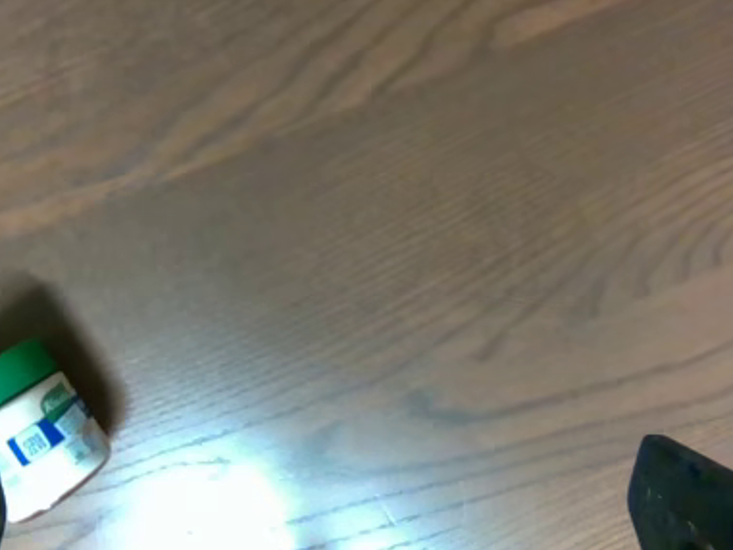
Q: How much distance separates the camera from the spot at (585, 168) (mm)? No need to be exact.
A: The depth of the spot at (585, 168) is 409 mm.
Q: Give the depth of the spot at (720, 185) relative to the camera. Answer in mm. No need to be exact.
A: From where the picture was taken, the spot at (720, 185) is about 421 mm away.
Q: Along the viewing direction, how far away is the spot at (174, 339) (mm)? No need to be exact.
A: As far as I can tell, the spot at (174, 339) is 381 mm from the camera.
